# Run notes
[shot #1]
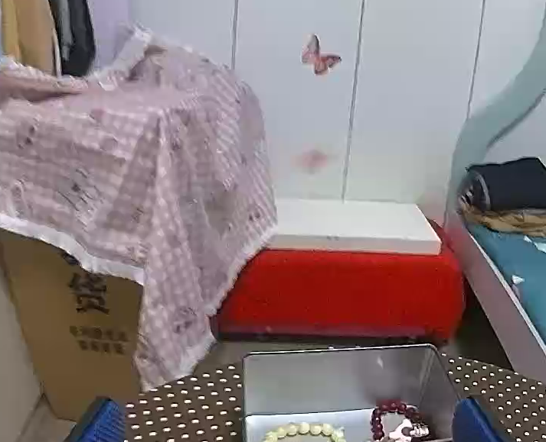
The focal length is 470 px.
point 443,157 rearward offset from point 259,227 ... 0.21 metres
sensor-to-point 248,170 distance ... 1.35 metres
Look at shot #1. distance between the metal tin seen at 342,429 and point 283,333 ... 1.19 metres
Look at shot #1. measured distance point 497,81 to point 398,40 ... 0.38 metres
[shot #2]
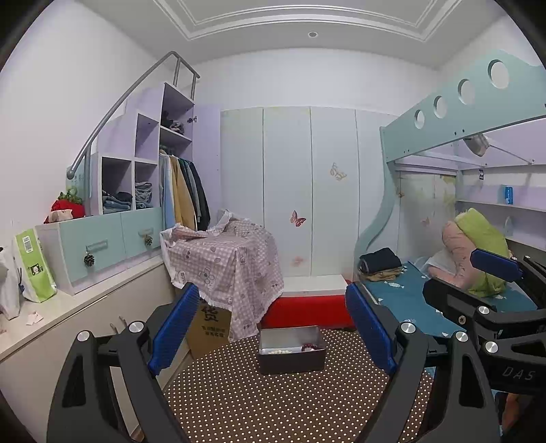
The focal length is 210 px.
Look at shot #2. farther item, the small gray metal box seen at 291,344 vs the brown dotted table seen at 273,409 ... the small gray metal box
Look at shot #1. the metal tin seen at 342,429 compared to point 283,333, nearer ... the metal tin seen at 342,429
